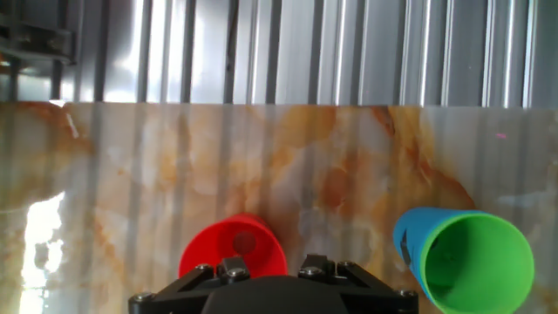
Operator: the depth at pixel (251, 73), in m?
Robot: 0.368 metres
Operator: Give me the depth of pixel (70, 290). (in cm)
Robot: 36.4 centimetres
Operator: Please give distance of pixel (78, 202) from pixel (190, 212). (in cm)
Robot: 10.3 centimetres
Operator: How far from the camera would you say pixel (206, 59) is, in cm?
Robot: 36.8 centimetres
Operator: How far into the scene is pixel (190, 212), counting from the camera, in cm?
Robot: 36.6 centimetres
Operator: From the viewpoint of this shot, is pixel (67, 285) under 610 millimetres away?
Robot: yep
